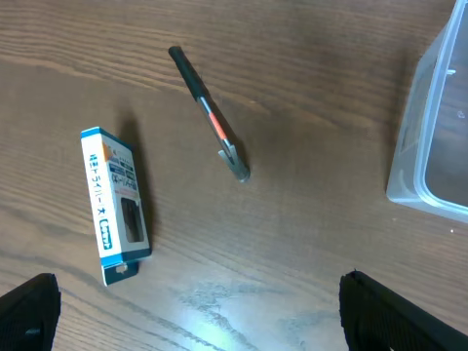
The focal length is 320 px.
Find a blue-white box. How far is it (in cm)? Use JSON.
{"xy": [114, 206], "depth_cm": 29.3}
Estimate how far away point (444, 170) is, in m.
0.32
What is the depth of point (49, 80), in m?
0.42
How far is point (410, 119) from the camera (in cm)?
29.4
